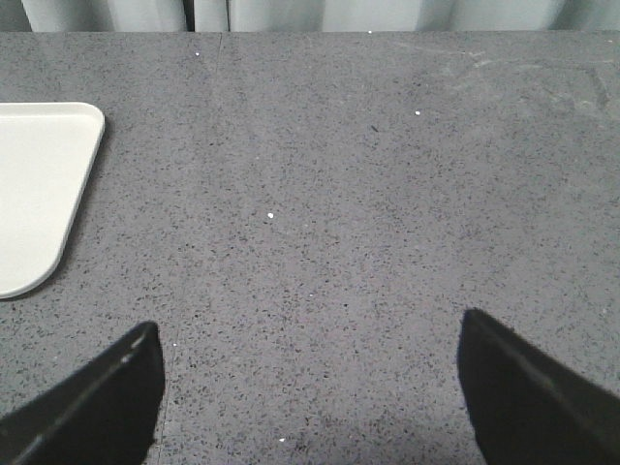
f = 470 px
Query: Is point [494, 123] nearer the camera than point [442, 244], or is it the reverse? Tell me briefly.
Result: Point [442, 244], it seems.
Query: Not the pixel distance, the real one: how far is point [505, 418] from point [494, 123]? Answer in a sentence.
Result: It comes to 0.439m.
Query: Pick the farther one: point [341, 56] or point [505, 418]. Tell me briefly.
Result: Looks like point [341, 56].
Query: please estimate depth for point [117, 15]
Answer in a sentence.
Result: It's 0.588m away.
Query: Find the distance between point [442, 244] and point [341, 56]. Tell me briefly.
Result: Roughly 0.286m in a straight line.
